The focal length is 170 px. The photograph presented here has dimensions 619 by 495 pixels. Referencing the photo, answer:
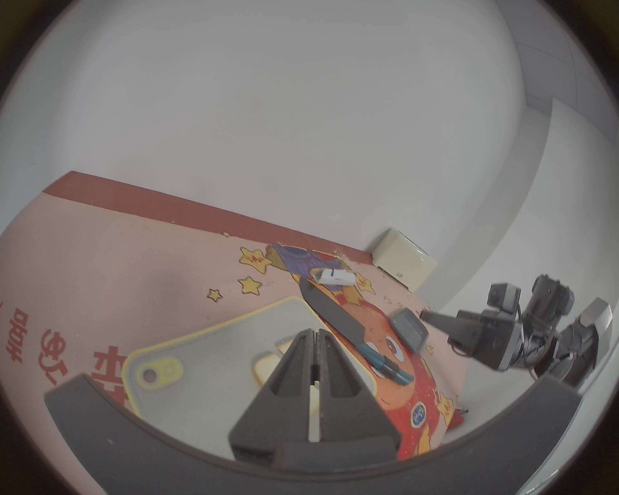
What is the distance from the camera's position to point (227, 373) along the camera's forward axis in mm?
87

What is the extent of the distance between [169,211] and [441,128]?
677mm

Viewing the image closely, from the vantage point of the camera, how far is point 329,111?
0.295m

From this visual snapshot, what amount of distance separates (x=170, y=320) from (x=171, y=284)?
0.032 metres

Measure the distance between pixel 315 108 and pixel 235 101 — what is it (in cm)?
16.0

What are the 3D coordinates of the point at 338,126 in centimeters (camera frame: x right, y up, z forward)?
(6.0, 27.3, 32.2)

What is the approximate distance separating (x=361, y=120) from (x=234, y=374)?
475 mm

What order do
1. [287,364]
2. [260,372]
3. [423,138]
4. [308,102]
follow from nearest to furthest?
[287,364] → [260,372] → [308,102] → [423,138]

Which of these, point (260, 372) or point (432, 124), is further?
point (432, 124)

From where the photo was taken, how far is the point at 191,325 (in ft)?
0.322

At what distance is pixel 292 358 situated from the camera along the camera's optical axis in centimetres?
6.1

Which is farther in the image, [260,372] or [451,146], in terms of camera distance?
[451,146]

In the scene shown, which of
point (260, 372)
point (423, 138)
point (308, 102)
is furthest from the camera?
point (423, 138)

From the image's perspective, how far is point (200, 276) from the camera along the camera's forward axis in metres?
0.131

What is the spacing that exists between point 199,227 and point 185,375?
0.502 ft

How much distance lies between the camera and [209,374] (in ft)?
0.262

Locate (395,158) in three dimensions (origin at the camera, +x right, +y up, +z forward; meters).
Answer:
(0.237, 0.252, 0.408)

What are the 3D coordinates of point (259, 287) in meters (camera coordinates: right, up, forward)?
(-0.050, -0.039, 0.156)

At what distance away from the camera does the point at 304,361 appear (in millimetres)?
59

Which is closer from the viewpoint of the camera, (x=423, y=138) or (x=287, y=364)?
(x=287, y=364)

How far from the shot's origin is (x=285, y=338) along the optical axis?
12.9cm

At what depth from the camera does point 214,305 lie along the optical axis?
0.392ft
